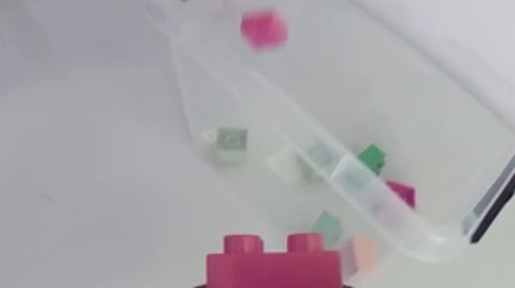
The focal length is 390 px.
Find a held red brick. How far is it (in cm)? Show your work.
Position in the image: (273, 285)
Opposite edges: (206, 283), (342, 283)
Size in the image = 342 - 206 = 136 px
Actual size ~ 3.1 cm
Depth = focal length * actual size / size in the image = 390 * 3.1 / 136 = 8.9 cm
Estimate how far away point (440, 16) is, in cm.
52.3
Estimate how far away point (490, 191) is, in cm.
20.8
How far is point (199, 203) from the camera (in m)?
0.37
